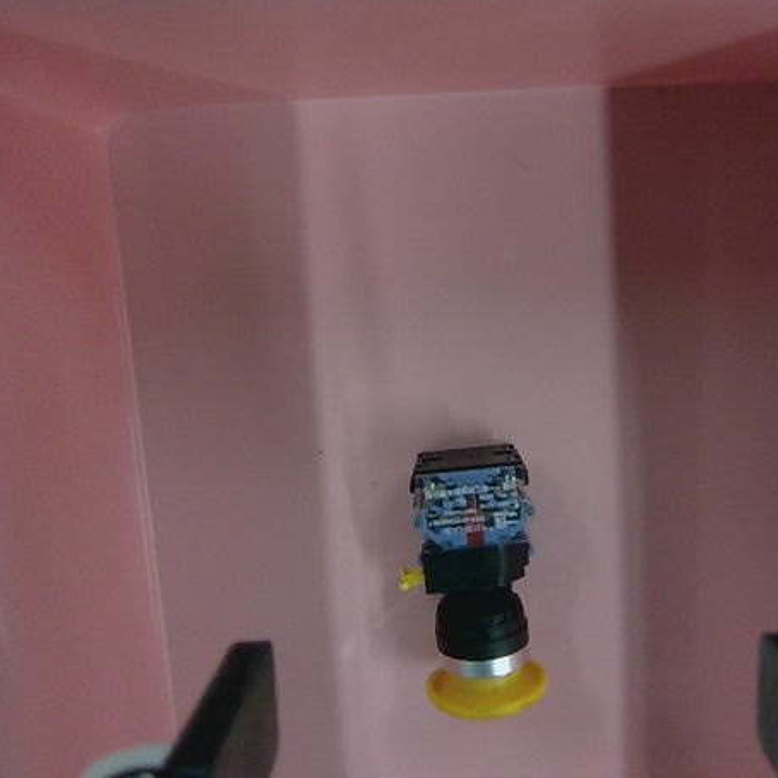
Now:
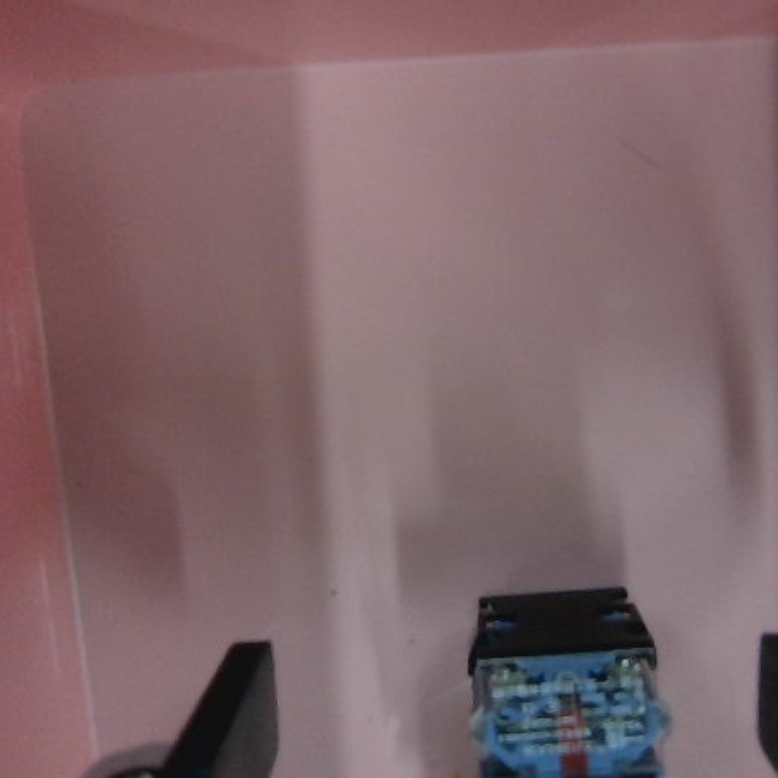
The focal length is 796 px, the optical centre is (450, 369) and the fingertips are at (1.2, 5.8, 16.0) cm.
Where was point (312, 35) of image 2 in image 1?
[306, 82]
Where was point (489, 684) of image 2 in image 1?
[423, 493]
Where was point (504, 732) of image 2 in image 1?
[432, 520]
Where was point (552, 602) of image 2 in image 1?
[464, 450]
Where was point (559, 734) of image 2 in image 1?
[466, 520]
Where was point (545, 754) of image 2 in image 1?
[458, 533]
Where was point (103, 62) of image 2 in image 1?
[170, 100]
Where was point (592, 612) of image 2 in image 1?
[488, 452]
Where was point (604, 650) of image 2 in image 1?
[494, 467]
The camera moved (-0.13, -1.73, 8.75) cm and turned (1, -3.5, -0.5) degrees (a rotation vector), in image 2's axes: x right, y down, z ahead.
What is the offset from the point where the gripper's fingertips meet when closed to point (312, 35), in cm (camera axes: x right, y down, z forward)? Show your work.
Same point in image 1: (306, 82)
Lens distortion: small
Without the rotation = (306, 82) rotated by (-1, 3.5, 0.5) degrees = (359, 99)
Shift in y = 99 − 35 = 64 px
Pixels from centre = 99 − 369 = -270 px
Depth = (focal length × move down − pixels from centre × move ahead) / shift = (796 × (-1.73) − (-270) × 8.75) / 64 = (-1377.08 − (-2362.5)) / 64 = 985.42 / 64 = 15.4 cm
Right of the camera = (x − centre x) × depth / focal length = (312 − 450) × 15.4 / 796 = -2.7 cm
Down from the camera = (y − centre y) × depth / focal length = (35 − 369) × 15.4 / 796 = -6.5 cm
Offset = (right, down, depth) − fingertips = (-2.7, -6.5, 15.4) − (1.2, 5.8, 16.0) = (-3.9, -12.3, -0.6) cm
Between the fingers? no
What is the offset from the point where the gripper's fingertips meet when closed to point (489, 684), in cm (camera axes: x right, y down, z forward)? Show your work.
Same point in image 1: (423, 493)
Lens distortion: small
Without the rotation = (423, 493) rotated by (-1, 3.5, 0.5) degrees = (470, 507)
Shift in y = 507 − 684 = -177 px
Pixels from centre = 507 − 369 = 138 px
Depth = (focal length × move down − pixels from centre × move ahead) / shift = (796 × (-1.73) − 138 × 8.75) / (-177) = (-1377.08 − 1207.5) / (-177) = -2584.58 / (-177) = 14.6 cm
Right of the camera = (x − centre x) × depth / focal length = (489 − 450) × 14.6 / 796 = 0.7 cm
Down from the camera = (y − centre y) × depth / focal length = (684 − 369) × 14.6 / 796 = 5.8 cm
Offset = (right, down, depth) − fingertips = (0.7, 5.8, 14.6) − (1.2, 5.8, 16.0) = (-0.5, 0.0, -1.4) cm
Between the fingers? yes
